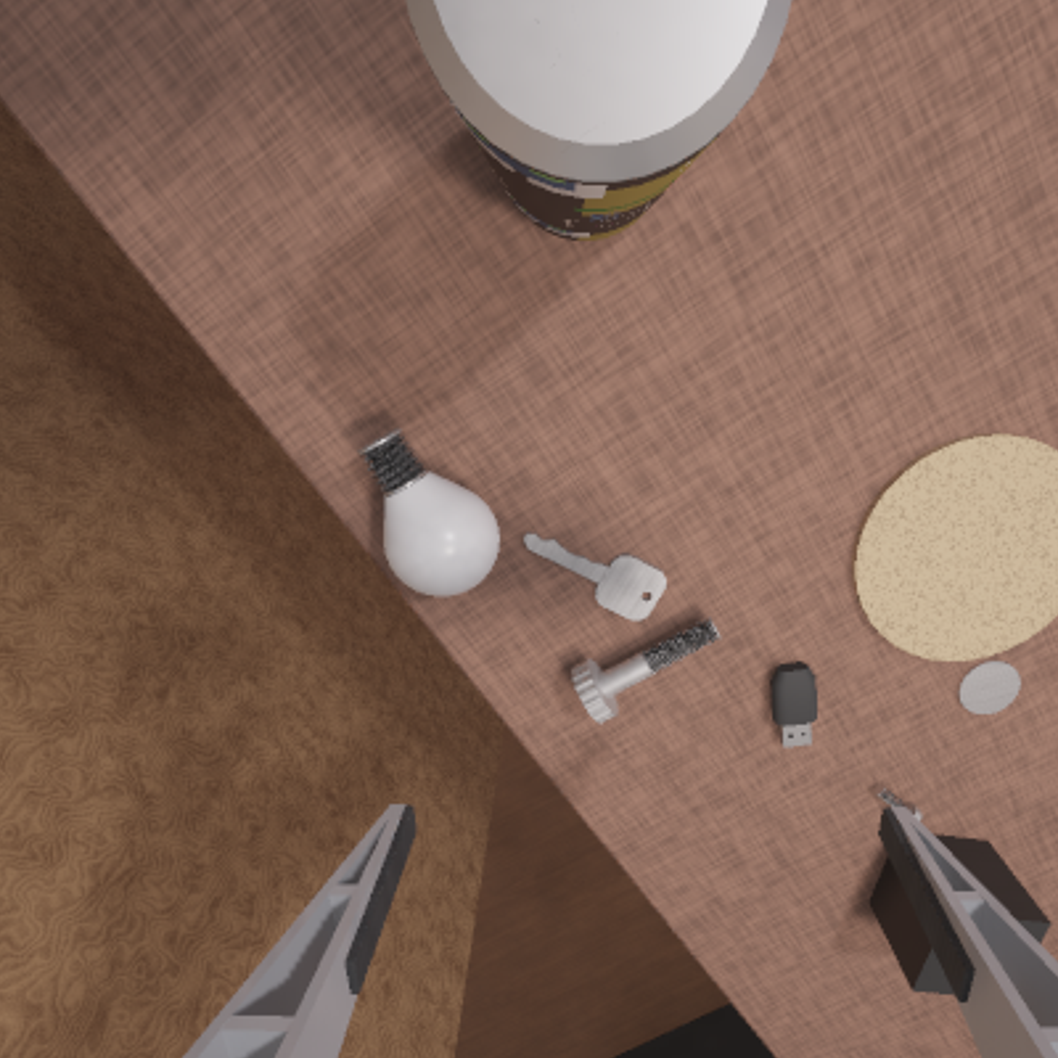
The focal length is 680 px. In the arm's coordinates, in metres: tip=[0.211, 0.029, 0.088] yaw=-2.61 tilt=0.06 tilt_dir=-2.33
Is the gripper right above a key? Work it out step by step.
Key: pixel (609, 577)
Spot straight below the gripper: (612, 588)
Gap right in the image ≈ -0.001 m
Gap up in the image ≈ 0.004 m
Image right, in the arm's axes = (cos(yaw), sin(yaw)) = (cos(-2.61), sin(-2.61)) = (-0.862, -0.507)
Image up, in the arm's axes = (-sin(yaw), cos(yaw)) = (0.507, -0.862)
Move = gap right × image right + gap up × image up = -0.001 × (-0.862, -0.507) + 0.004 × (0.507, -0.862) = (0.003, -0.003) m
Target = tip + move = (0.211, 0.029) + (0.003, -0.003) = (0.214, 0.026) m
Distance to move = √(0.003² + (-0.003)²) = 0.004 m
Lined up (within 0.02 m)? 0.004 < 0.02, so yes
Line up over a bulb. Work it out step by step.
Bulb: pixel (429, 522)
Spot straight below the gripper: (612, 588)
Gap right in the image ≈ -0.060 m
Gap up in the image ≈ 0.039 m
Image right, in the arm's axes = (cos(yaw), sin(yaw)) = (cos(-2.61), sin(-2.61)) = (-0.862, -0.507)
Image up, in the arm's axes = (-sin(yaw), cos(yaw)) = (0.507, -0.862)
Move = gap right × image right + gap up × image up = -0.060 × (-0.862, -0.507) + 0.039 × (0.507, -0.862) = (0.071, -0.003) m
Target = tip + move = (0.211, 0.029) + (0.071, -0.003) = (0.282, 0.026) m
Distance to move = √(0.071² + (-0.003)²) = 0.071 m
Lined up to begin with (within 0.02 m)? 0.071 ≥ 0.02, so no
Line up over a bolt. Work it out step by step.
Bolt: pixel (633, 670)
Spot straight below the gripper: (612, 588)
Gap right in the image ≈ 0.007 m
Gap up in the image ≈ -0.029 m
Image right, in the arm's axes = (cos(yaw), sin(yaw)) = (cos(-2.61), sin(-2.61)) = (-0.862, -0.507)
Image up, in the arm's axes = (-sin(yaw), cos(yaw)) = (0.507, -0.862)
Move = gap right × image right + gap up × image up = 0.007 × (-0.862, -0.507) + (-0.029) × (0.507, -0.862) = (-0.021, 0.021) m
Target = tip + move = (0.211, 0.029) + (-0.021, 0.021) = (0.190, 0.050) m
Distance to move = √((-0.021)² + 0.021²) = 0.030 m
Lined up to begin with (within 0.02 m)? 0.030 ≥ 0.02, so no
